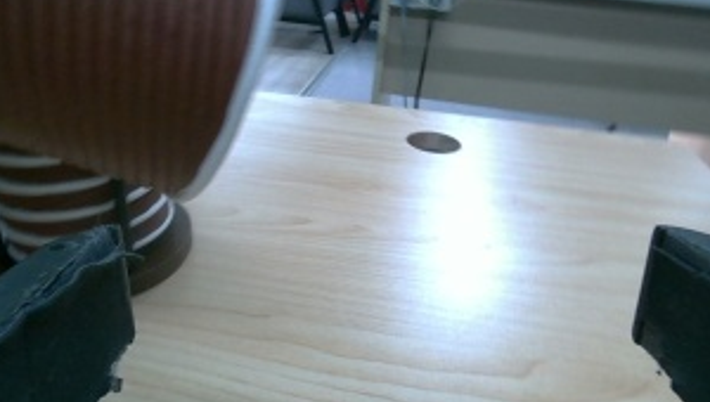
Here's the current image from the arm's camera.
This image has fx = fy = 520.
what is distance of the held cup at (55, 36) to the camera
Measure in centimeters. Just the number. 9.6
Identify whichever of point (502, 171) and point (368, 332) lies farther from the camera. point (502, 171)
Point (301, 65) — depth in centimeters? Just the number. 309.3
